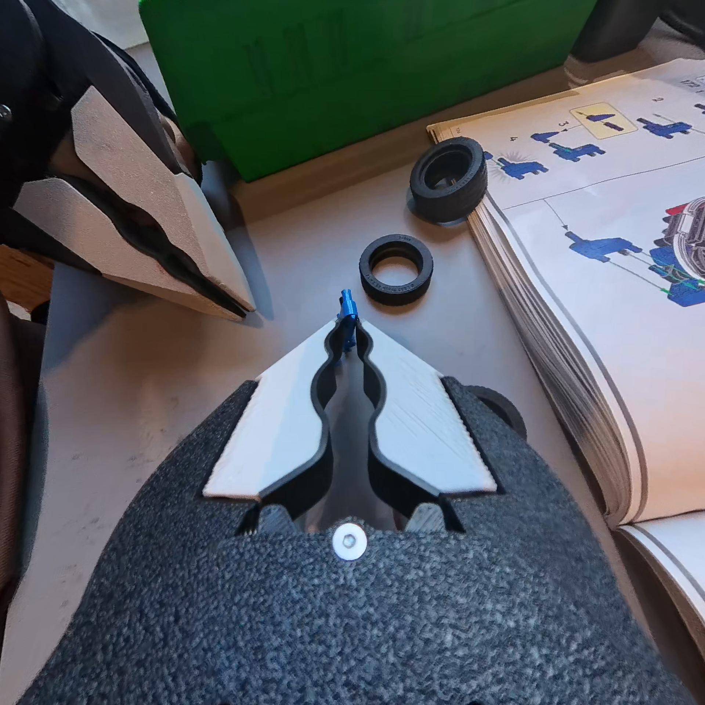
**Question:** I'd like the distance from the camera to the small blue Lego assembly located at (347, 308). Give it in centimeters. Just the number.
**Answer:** 14.7

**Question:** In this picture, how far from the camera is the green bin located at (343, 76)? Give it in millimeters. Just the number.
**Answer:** 184

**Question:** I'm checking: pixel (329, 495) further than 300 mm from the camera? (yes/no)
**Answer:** No.

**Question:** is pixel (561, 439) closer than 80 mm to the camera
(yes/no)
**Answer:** No.

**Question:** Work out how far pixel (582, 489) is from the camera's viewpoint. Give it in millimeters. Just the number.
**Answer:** 135

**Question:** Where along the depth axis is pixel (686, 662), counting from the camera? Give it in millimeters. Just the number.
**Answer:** 111

